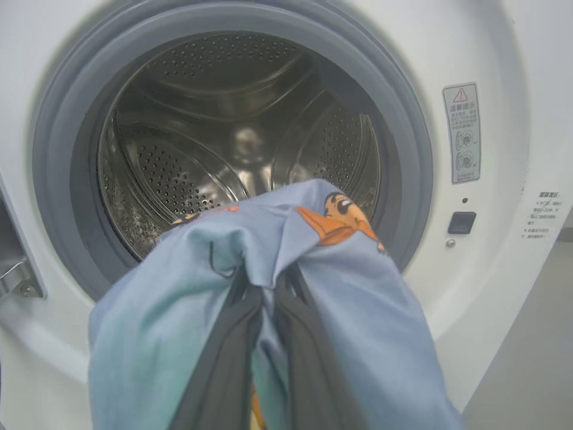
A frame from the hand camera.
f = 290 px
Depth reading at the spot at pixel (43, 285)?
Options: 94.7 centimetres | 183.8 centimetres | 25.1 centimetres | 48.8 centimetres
25.1 centimetres
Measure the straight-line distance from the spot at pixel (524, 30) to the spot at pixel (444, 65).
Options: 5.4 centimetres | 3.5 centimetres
5.4 centimetres
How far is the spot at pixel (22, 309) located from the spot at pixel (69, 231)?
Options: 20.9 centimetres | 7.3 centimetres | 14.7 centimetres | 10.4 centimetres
10.4 centimetres
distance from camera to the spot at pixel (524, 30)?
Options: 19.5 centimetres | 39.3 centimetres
19.5 centimetres
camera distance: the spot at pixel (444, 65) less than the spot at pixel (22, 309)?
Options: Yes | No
Yes
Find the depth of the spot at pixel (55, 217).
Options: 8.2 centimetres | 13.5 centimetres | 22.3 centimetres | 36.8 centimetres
22.3 centimetres
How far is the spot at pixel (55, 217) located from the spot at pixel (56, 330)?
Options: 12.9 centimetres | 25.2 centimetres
12.9 centimetres
